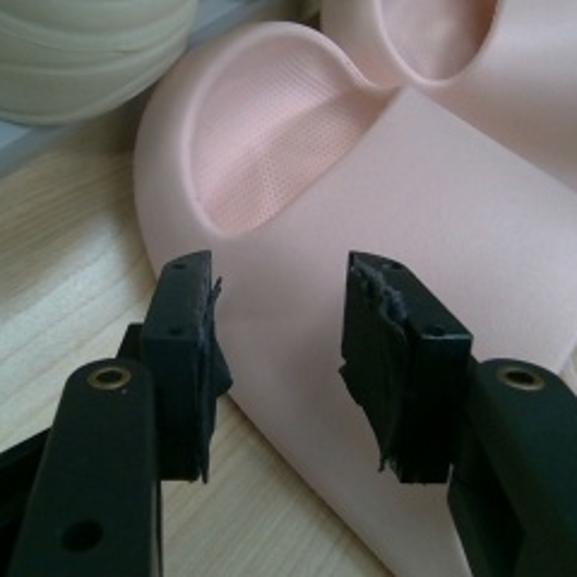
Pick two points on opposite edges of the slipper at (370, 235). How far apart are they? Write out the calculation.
Real span ≈ 10.4 cm
Edges: (253, 421), (448, 112)
Apparent span = √((448 - 253)² + (421 - 112)²) = 365 px
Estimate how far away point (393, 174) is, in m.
0.135
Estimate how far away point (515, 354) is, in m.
0.113
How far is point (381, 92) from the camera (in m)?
0.176
